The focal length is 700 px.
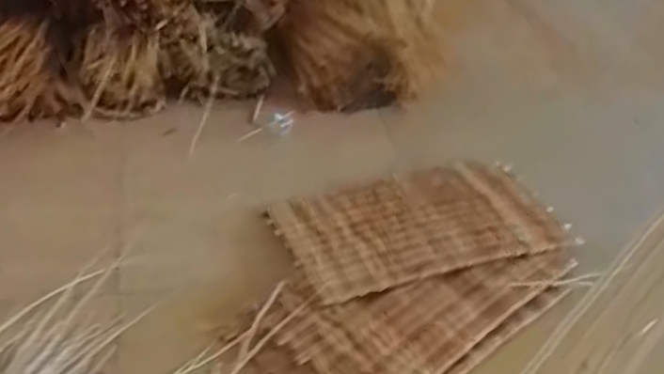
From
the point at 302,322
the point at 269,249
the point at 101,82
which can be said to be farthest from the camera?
the point at 101,82

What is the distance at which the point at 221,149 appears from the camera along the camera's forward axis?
1573 millimetres

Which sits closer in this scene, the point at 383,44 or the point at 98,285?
the point at 98,285

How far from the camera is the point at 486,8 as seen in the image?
222.0 cm

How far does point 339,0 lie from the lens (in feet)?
5.722

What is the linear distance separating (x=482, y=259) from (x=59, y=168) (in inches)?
33.76

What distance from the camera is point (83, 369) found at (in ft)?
3.458

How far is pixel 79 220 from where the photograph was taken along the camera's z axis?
129.7 centimetres

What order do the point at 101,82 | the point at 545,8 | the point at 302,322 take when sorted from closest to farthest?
1. the point at 302,322
2. the point at 101,82
3. the point at 545,8

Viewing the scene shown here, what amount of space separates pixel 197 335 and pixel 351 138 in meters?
0.642

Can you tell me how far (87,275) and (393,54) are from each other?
0.826 m

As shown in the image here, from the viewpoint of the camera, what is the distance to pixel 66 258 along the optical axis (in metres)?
1.229

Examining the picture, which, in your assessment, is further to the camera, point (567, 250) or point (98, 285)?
point (567, 250)

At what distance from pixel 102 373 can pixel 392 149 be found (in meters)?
0.814

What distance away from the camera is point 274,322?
114.0cm

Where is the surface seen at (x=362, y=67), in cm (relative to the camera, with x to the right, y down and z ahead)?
(7.0, -27.5, 160.8)

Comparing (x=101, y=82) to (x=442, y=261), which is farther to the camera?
(x=101, y=82)

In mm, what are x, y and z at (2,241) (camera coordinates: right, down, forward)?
(-591, 99, 1259)

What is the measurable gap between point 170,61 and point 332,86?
1.226ft

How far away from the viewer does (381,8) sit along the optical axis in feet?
5.999

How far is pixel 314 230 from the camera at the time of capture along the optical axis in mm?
1286

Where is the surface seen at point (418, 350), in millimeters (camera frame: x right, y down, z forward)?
(139, 260, 1119)

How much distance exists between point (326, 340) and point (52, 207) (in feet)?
1.976
